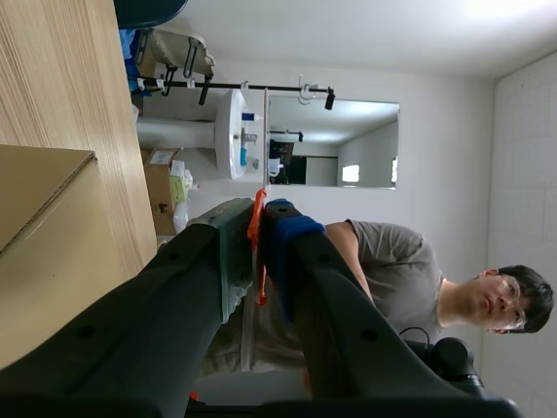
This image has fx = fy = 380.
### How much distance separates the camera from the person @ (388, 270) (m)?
0.972 m.

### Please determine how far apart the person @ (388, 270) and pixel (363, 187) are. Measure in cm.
168.7 cm.

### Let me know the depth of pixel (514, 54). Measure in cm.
204.2 cm.

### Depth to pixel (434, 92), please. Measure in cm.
245.6 cm.

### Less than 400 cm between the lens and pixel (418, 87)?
Yes.

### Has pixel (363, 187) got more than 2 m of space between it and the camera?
Yes.

